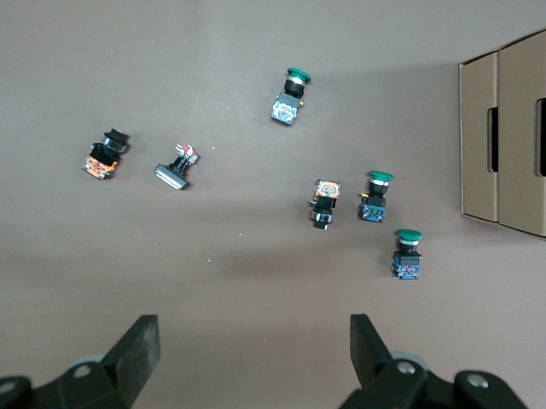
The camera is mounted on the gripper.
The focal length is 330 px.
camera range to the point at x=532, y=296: 0.584 m.
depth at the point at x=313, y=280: 0.561 m.
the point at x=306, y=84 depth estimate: 0.509 m.
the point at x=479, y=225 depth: 0.558 m.
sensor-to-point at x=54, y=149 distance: 0.509 m.
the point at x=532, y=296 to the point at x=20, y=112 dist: 0.905 m.
